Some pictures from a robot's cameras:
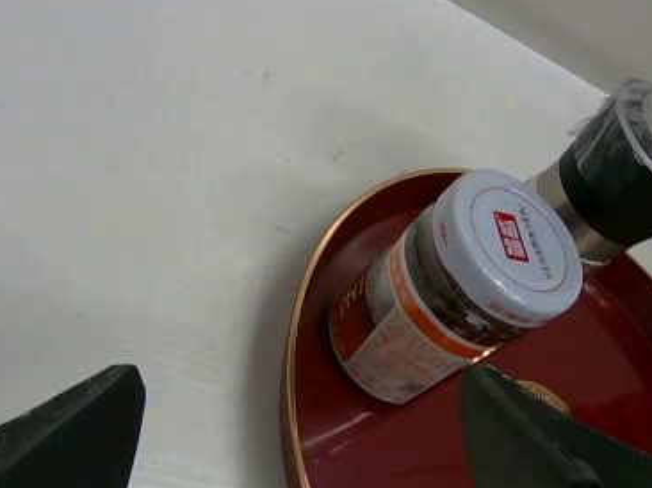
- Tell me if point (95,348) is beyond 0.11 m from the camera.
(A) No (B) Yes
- B
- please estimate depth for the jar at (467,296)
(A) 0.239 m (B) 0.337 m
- A
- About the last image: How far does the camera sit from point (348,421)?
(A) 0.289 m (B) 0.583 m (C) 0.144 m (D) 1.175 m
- A
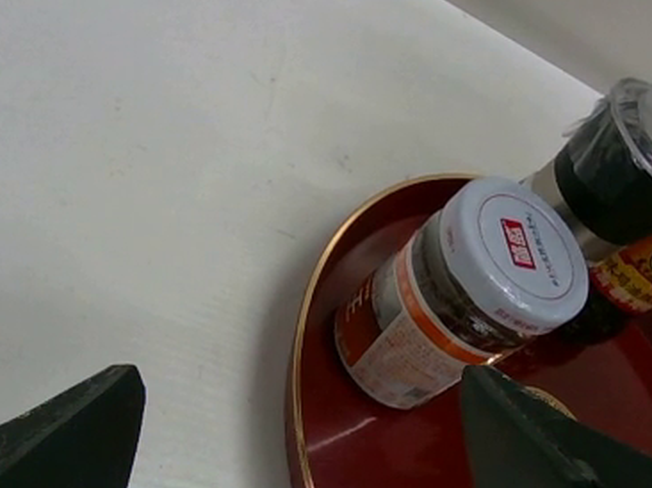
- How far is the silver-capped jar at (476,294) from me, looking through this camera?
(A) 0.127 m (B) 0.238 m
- B
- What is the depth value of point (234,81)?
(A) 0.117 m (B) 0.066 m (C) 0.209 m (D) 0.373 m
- D
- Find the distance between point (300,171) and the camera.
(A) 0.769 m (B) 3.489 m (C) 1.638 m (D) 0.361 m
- D
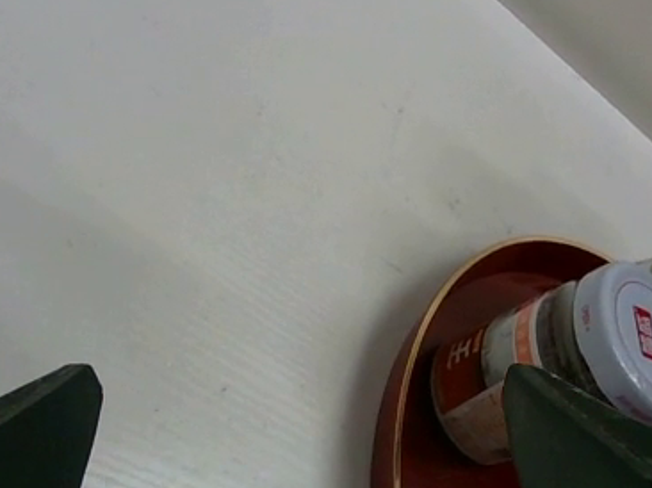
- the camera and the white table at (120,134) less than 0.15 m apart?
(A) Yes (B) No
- B
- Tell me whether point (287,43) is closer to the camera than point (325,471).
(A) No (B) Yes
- A
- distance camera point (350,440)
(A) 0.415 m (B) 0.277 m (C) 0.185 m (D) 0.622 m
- B
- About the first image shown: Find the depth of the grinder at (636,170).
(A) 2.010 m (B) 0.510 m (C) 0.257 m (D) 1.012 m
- C
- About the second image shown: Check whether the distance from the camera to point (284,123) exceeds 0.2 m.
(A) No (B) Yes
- B
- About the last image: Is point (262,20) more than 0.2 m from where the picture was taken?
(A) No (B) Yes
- B
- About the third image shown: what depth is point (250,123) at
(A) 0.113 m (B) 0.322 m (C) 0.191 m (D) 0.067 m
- B
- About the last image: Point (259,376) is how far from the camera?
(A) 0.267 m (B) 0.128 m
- A
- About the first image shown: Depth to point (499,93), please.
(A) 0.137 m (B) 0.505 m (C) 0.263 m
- B
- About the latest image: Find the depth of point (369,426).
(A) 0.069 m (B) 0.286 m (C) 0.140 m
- B
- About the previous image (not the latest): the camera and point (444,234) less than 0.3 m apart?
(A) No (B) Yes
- B
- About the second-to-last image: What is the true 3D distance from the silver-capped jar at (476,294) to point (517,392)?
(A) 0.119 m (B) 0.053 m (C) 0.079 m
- A
